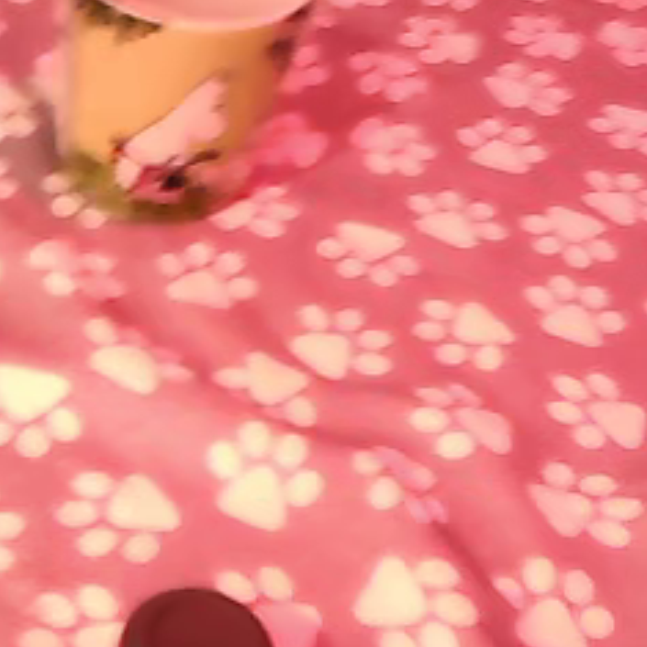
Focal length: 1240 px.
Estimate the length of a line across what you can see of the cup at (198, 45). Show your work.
Real size: about 7.2 cm
Edge pixels: (61, 45), (293, 45)
Size in pixels = 293 - 61 = 232 px
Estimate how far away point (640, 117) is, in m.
0.504
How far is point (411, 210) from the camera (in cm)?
44.7
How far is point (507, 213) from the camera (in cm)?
45.4
